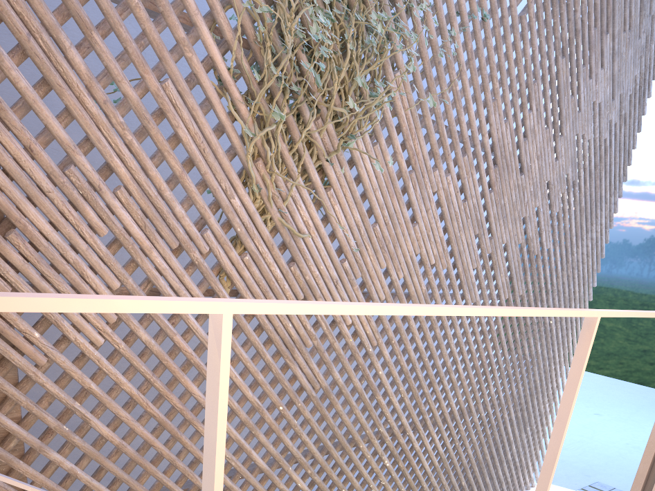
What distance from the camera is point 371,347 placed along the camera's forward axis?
9.10ft

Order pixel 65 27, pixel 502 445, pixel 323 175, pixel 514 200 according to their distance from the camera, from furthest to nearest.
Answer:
pixel 502 445 > pixel 514 200 > pixel 65 27 > pixel 323 175

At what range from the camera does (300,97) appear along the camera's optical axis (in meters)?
2.25

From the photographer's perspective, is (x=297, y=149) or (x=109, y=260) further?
(x=297, y=149)

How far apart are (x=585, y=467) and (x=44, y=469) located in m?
5.62

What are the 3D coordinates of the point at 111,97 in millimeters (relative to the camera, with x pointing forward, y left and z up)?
(3297, 1075, 677)

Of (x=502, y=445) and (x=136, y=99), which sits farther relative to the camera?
(x=502, y=445)

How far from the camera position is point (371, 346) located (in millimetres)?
2780

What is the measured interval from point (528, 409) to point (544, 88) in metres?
2.22

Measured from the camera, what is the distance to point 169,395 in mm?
1930

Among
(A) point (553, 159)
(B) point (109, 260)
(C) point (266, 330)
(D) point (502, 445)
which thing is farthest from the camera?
(D) point (502, 445)

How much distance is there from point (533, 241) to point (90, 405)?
2923 mm

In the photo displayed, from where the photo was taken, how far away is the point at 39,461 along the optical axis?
9.88 feet

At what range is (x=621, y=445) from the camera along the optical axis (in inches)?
263

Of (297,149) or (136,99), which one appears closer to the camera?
(136,99)

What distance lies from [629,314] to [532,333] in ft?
12.3

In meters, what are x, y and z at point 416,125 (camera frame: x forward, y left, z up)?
(2.83, -0.38, 0.47)

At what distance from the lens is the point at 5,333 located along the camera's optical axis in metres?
1.55

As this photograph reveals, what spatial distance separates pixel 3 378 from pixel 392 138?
5.98 feet

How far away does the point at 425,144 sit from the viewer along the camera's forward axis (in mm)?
2896

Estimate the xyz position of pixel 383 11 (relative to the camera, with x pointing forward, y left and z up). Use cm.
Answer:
(253, -20, 78)

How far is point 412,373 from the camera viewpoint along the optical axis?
10.5ft

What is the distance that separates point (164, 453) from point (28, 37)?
1.20 m
